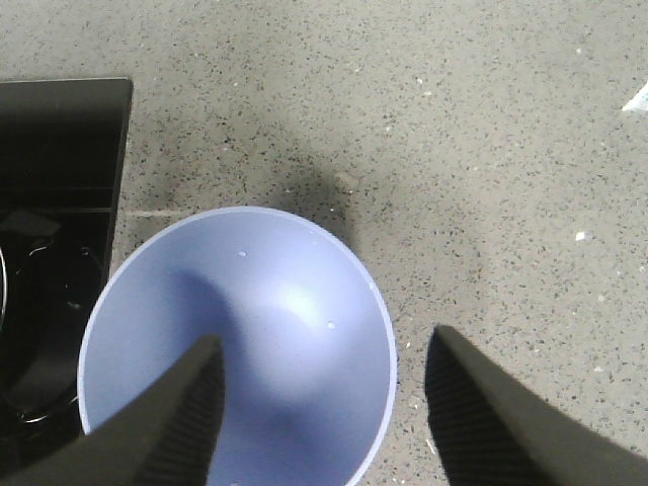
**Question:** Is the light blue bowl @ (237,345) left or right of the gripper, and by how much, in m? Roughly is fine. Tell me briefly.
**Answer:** About 0.05 m to the left, I think.

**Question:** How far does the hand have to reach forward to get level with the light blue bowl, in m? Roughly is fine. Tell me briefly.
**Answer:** 0.15 m forward.

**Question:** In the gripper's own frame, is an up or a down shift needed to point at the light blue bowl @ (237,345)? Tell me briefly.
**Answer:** It's down.

